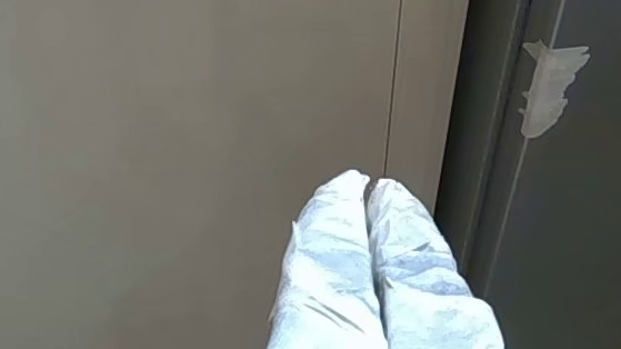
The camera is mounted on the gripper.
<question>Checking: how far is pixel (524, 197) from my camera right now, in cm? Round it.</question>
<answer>73</answer>
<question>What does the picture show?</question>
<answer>Two gripper fingers wrapped in pale, wrinkled material point toward a flat brownish-grey panel, with a darker surface on the right.</answer>
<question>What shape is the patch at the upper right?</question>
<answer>Irregular, with jagged edges</answer>
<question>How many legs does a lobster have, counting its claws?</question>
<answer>Ten</answer>
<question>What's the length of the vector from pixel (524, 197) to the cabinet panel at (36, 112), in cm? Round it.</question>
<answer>46</answer>
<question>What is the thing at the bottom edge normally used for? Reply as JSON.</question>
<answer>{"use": "gripping and holding objects"}</answer>
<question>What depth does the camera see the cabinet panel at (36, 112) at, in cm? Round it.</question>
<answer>58</answer>
